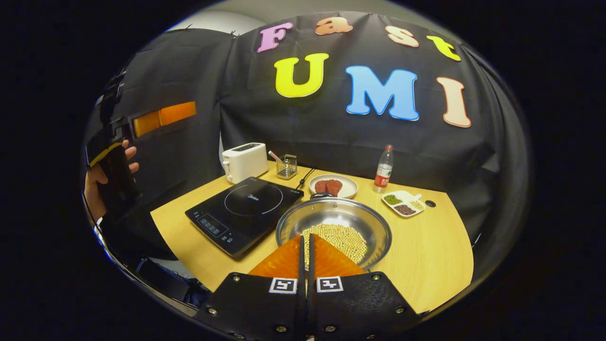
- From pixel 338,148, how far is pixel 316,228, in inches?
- around 19.3 inches
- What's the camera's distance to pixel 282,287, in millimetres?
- around 58 millimetres
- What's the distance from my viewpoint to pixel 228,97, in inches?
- around 33.9 inches
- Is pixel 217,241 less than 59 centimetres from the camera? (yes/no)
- yes
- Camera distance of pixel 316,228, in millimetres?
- around 399 millimetres
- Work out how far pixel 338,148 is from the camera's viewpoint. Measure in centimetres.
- around 74.3 centimetres
